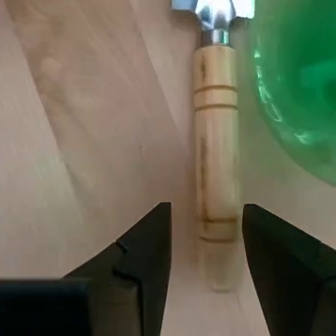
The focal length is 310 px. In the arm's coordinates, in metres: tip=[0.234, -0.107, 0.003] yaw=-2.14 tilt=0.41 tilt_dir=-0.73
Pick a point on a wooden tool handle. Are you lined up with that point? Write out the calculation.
Wooden tool handle: pixel (218, 167)
Where the gripper would land: (210, 215)
Error right in the image ≈ 0.003 m
Error up in the image ≈ 0.017 m
Image right, in the arm's axes = (cos(yaw), sin(yaw)) = (cos(-2.14), sin(-2.14)) = (-0.539, -0.842)
Image up, in the arm's axes = (-sin(yaw), cos(yaw)) = (0.842, -0.539)
Move = error right × image right + error up × image up = 0.003 × (-0.539, -0.842) + 0.017 × (0.842, -0.539) = (0.013, -0.012) m
New position = tip + move = (0.234, -0.107) + (0.013, -0.012) = (0.247, -0.119) m
Length of the move = √(0.013² + (-0.012)²) = 0.018 m
Lined up (within 0.02 m)? 0.018 < 0.02, so yes
